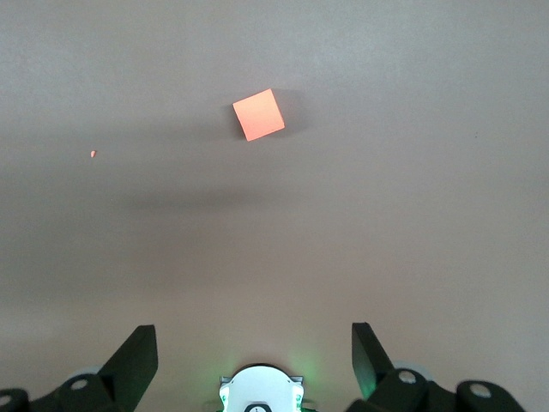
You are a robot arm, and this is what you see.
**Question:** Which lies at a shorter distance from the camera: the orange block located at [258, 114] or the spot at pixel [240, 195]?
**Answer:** the orange block located at [258, 114]

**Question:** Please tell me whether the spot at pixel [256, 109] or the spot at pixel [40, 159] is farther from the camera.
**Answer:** the spot at pixel [40, 159]

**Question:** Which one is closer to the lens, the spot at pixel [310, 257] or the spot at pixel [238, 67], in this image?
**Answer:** the spot at pixel [238, 67]

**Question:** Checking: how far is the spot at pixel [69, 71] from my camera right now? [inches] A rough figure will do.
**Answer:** 21 in

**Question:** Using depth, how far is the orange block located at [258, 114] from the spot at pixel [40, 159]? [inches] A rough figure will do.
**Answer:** 16 in

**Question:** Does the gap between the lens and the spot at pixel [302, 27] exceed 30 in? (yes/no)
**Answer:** no

